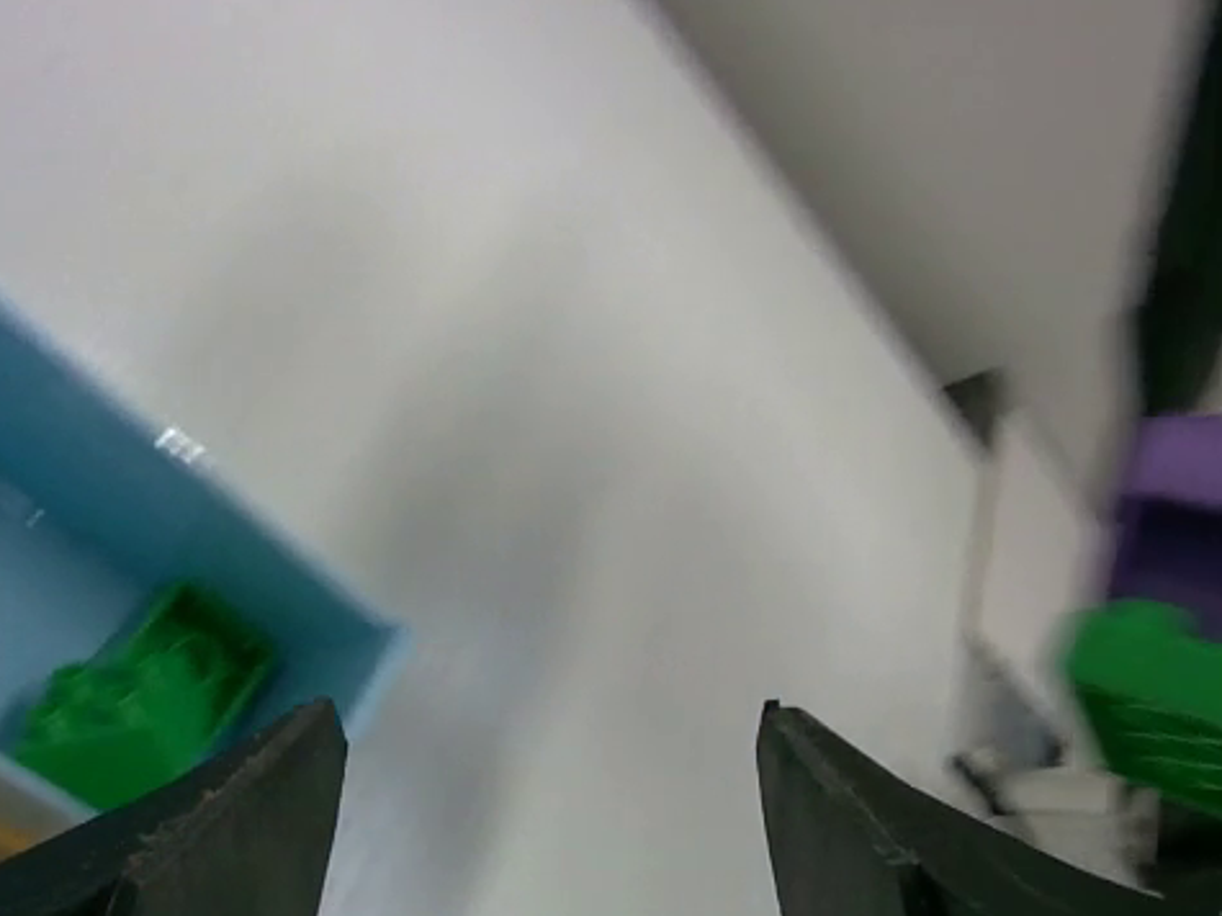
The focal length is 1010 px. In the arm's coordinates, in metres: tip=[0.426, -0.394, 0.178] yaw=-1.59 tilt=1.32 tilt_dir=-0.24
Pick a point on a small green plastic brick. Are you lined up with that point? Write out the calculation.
Small green plastic brick: at (1202, 719)
Going straight down, the gripper lands at: (161, 841)
Gap right in the picture ~ 0.048 m
Gap up in the picture ~ -0.005 m (measured parallel to the ground, though from here the point appears above the landing spot)
Picture right, in the arm's axes = (cos(yaw), sin(yaw)) = (cos(-1.59), sin(-1.59)) = (-0.019, -1.000)
Picture up, in the arm's axes = (-sin(yaw), cos(yaw)) = (1.000, -0.019)
Move = gap right * picture right + gap up * picture up = 0.048 * (-0.019, -1.000) + (-0.005) * (1.000, -0.019) = (-0.006, -0.048) m
New position = tip + move = (0.426, -0.394) + (-0.006, -0.048) = (0.420, -0.442) m
Distance to move = sqrt((-0.006)**2 + (-0.048)**2) = 0.048 m
Lined up (within 0.02 m)? 0.048 >= 0.02, so no
